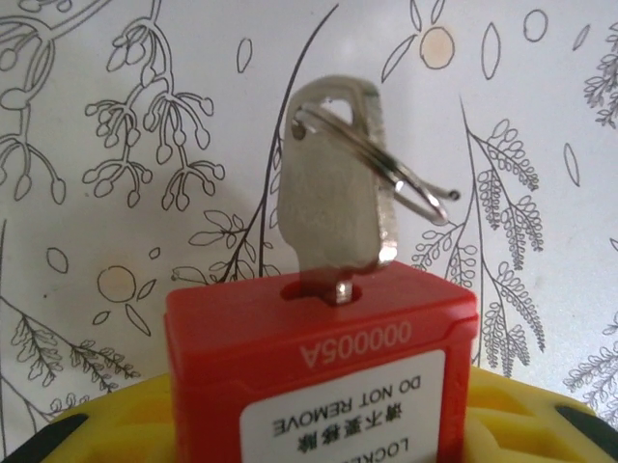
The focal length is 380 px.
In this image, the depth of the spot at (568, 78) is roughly 8.6 centimetres.
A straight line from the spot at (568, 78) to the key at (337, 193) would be 7.3 centimetres long.
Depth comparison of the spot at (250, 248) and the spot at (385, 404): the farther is the spot at (250, 248).
